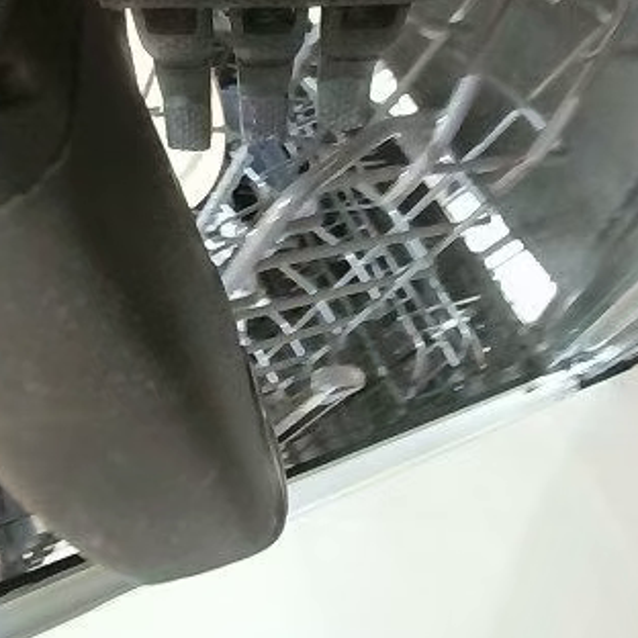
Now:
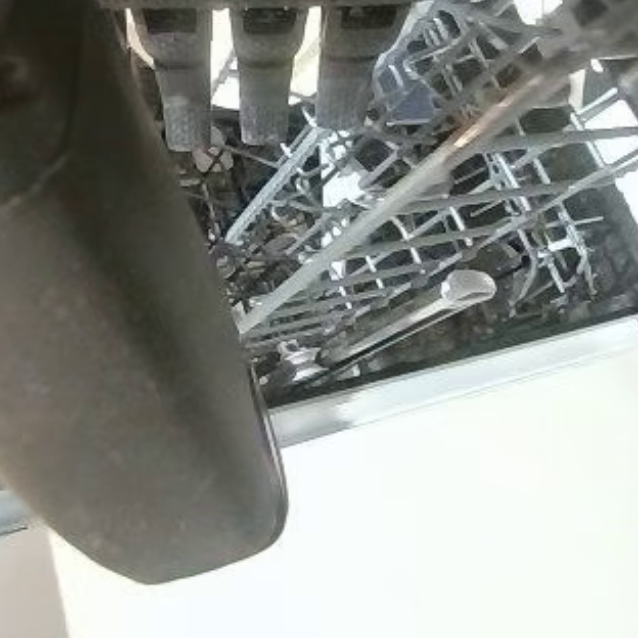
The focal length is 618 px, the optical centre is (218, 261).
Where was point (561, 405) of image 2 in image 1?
[465, 481]
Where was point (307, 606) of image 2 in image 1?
out of view
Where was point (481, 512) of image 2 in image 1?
[397, 601]
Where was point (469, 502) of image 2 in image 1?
[384, 592]
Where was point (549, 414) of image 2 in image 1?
[454, 490]
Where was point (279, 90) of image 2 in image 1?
on the gripper
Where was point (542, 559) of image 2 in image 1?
out of view
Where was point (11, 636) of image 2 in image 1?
out of view
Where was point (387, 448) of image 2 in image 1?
[299, 547]
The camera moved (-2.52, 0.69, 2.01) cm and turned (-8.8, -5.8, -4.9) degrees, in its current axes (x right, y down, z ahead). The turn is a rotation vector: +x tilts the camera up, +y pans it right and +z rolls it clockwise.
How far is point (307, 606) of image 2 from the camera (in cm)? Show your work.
Match in image 1: out of view, so can't triangulate
Depth ≈ 30.1 cm
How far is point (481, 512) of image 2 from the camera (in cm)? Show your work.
Match in image 1: (397, 601)
Lens distortion: small
Corrected for the turn = (397, 601) rotated by (8.8, 5.8, 4.9) degrees = (427, 510)
Disparity in x = 427 - 481 = -54 px
Pixels from centre = 427 - 218 = 209 px
Depth = (focal length × move right - pixels from centre × move ahead) / disparity = (618 × (-2.52) - 209 × 2.01) / (-54) = (-1557.36 - 420.09) / (-54) = -1977.45 / (-54) = 36.6 cm
